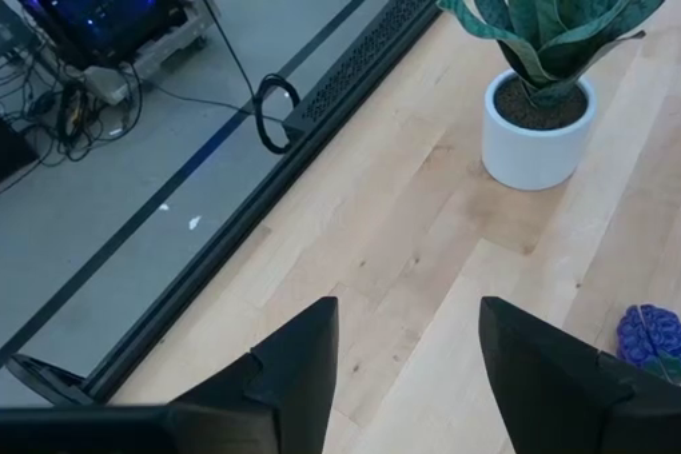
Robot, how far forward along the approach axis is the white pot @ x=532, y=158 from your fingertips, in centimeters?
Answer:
It's 28.7 cm.
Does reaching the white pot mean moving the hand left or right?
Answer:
Going by the photo, right.
